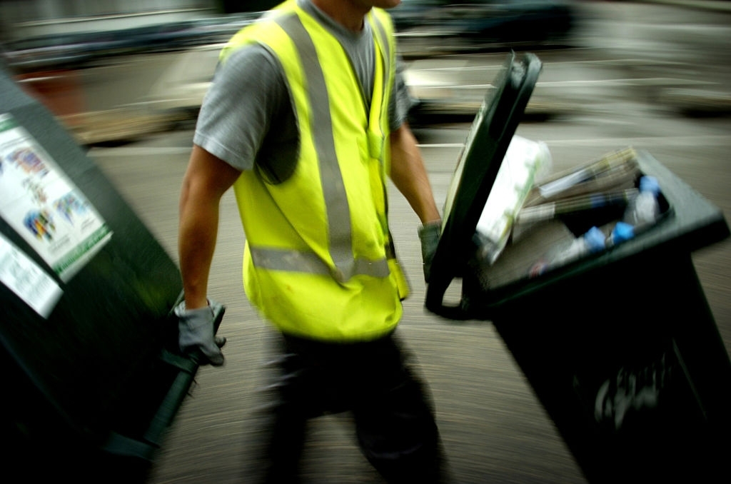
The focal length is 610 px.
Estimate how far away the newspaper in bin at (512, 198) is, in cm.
134.2
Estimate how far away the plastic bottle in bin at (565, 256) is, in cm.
122.4
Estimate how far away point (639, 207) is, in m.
1.267
